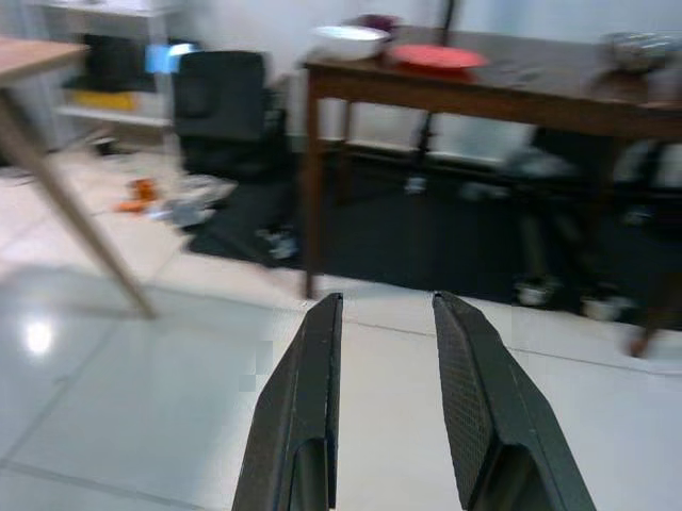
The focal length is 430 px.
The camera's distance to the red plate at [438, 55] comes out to 91 centimeters.
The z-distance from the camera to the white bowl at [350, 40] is 88 centimeters.
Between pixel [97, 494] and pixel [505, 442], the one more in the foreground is pixel [505, 442].
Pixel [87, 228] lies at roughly 91 centimeters from the camera.
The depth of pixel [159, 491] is 78 centimeters.
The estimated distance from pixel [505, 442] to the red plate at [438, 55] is 97 centimeters.
